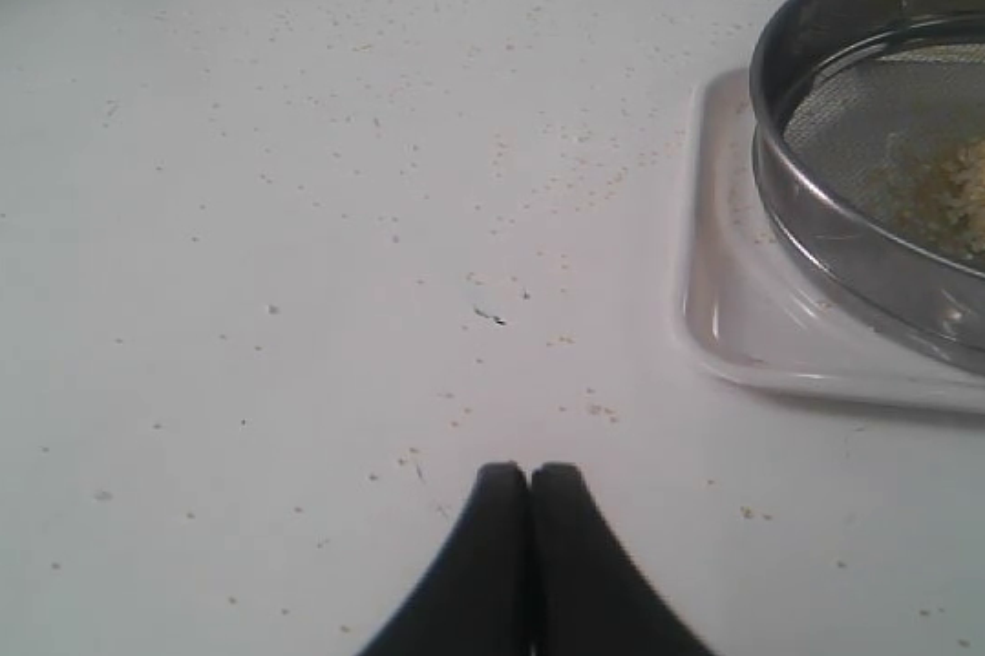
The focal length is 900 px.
Operator: From the camera's view, to sweep the sieve at column 921, row 42 away from the gripper, do you sweep to the left?
Robot: no
Operator: If I pad the canvas so the sieve at column 921, row 42 ends up centred, which side needs no padding, left or right?
Robot: left
